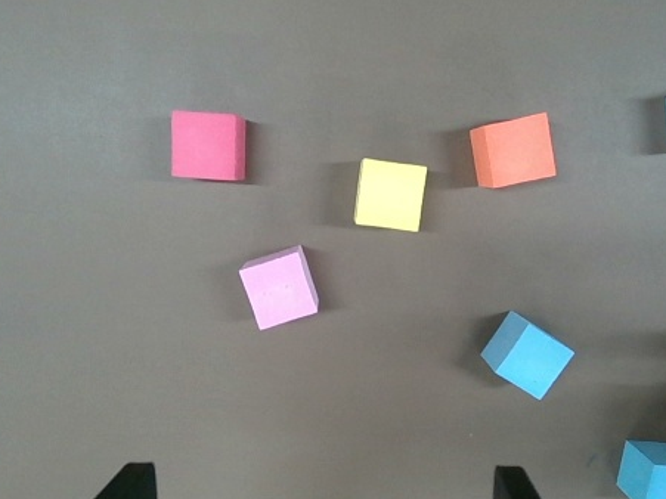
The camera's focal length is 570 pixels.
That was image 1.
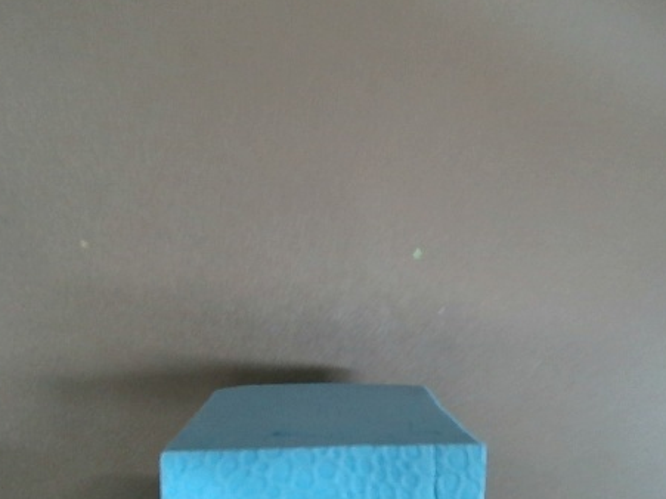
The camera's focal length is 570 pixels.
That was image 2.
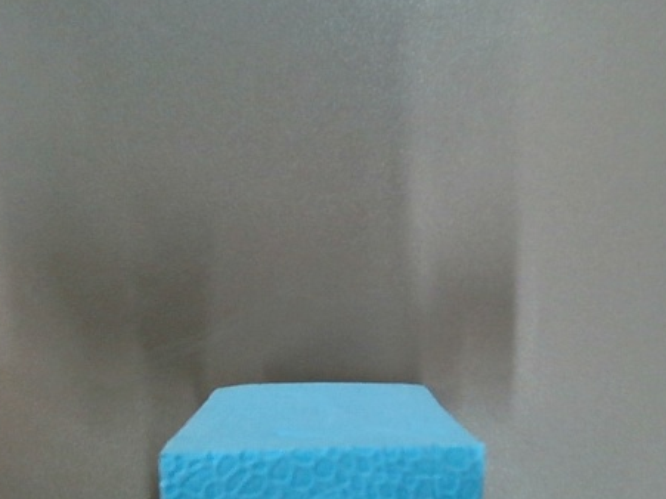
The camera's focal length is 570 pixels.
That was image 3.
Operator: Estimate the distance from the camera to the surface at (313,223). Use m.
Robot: 0.165 metres
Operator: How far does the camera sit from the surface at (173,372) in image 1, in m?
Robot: 0.629 metres
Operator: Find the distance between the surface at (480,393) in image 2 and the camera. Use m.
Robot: 0.200 metres
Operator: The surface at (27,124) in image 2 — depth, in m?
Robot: 0.153 metres
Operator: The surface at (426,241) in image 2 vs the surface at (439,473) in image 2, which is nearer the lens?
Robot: the surface at (439,473) in image 2
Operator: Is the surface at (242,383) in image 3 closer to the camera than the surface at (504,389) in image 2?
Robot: yep
